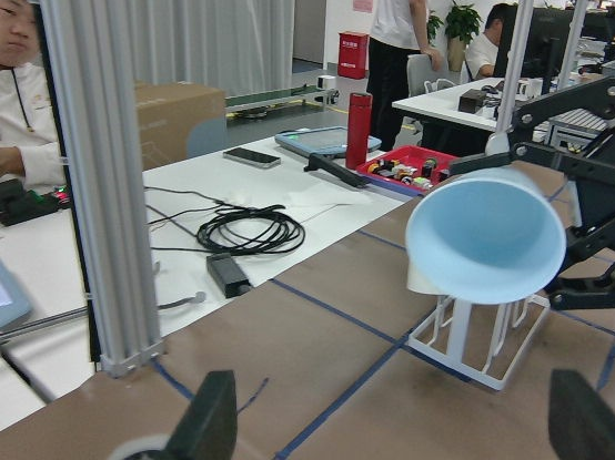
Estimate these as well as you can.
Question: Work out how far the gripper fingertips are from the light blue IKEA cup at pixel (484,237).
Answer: 17.7 centimetres.

